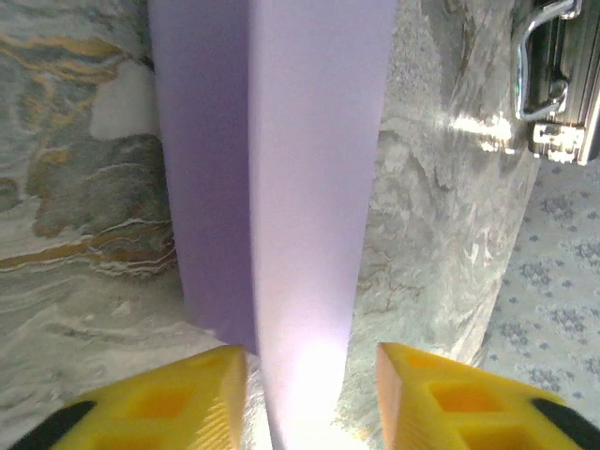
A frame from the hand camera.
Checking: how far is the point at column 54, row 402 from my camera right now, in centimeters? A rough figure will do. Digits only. 9
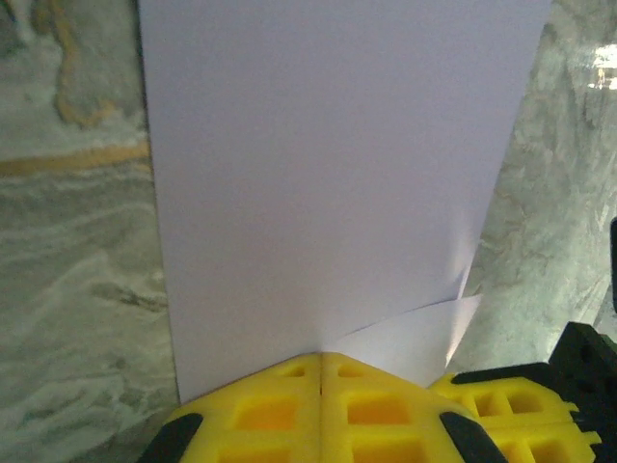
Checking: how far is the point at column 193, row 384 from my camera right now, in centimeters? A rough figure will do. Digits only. 7
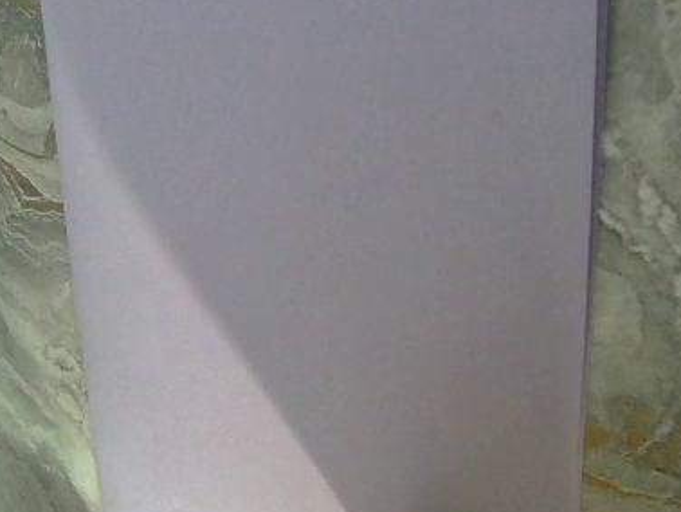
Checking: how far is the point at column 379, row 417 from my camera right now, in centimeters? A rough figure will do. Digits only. 9
